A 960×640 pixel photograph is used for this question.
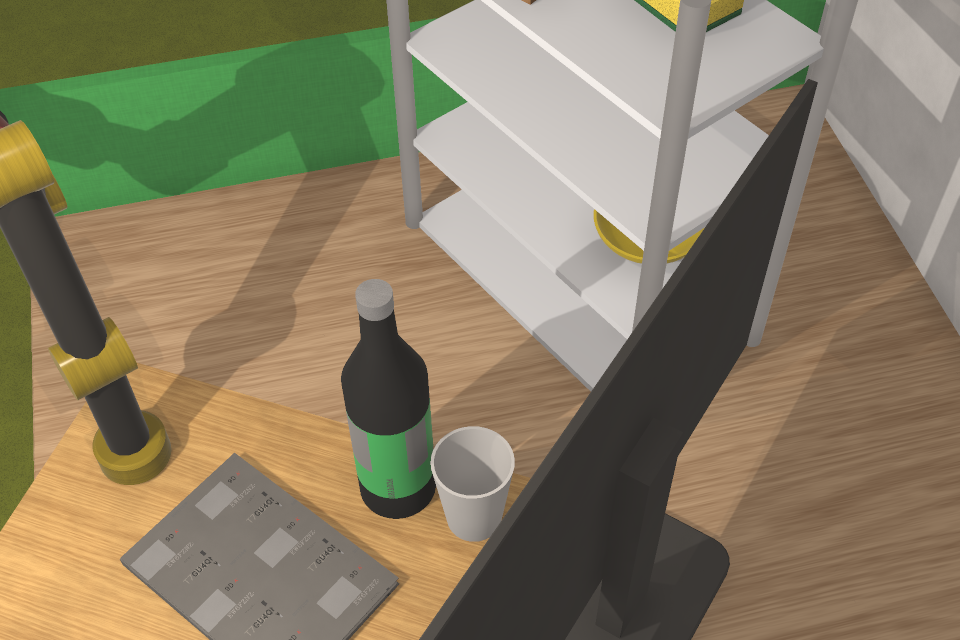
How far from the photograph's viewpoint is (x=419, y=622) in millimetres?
1115

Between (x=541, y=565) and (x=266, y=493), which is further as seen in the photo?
(x=266, y=493)

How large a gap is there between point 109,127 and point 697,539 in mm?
779

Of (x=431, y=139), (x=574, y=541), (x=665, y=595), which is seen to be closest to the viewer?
(x=574, y=541)

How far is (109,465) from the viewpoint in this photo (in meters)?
1.184

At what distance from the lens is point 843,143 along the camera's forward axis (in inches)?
58.76

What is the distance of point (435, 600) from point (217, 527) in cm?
22.3

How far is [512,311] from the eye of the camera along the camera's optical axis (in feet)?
4.360

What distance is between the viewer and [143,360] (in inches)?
51.33

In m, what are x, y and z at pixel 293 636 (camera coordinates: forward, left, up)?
(1.094, 0.169, -0.286)

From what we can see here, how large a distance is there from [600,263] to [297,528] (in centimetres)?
39.2

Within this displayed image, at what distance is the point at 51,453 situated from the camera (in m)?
1.232

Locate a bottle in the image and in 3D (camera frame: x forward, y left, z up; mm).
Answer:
(388, 410), at (1034, 78, -77)

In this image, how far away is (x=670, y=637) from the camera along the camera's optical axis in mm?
1093

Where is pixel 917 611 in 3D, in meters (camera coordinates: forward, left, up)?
(1.117, -0.404, -0.269)

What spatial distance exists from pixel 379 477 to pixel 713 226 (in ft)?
1.437

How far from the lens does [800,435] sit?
1.236 metres

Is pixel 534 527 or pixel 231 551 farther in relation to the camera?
pixel 231 551
